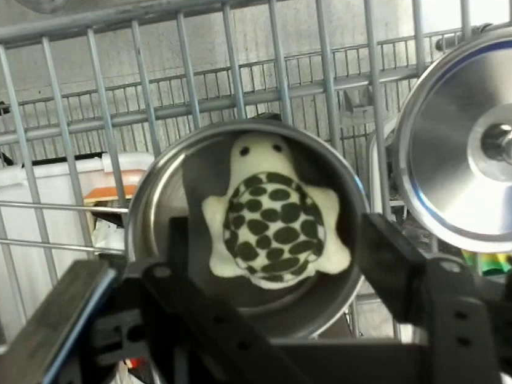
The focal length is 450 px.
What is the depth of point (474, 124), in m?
0.20
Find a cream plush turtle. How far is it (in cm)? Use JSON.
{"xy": [274, 215], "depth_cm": 18.1}
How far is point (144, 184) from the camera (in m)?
0.18
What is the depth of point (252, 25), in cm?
89.1
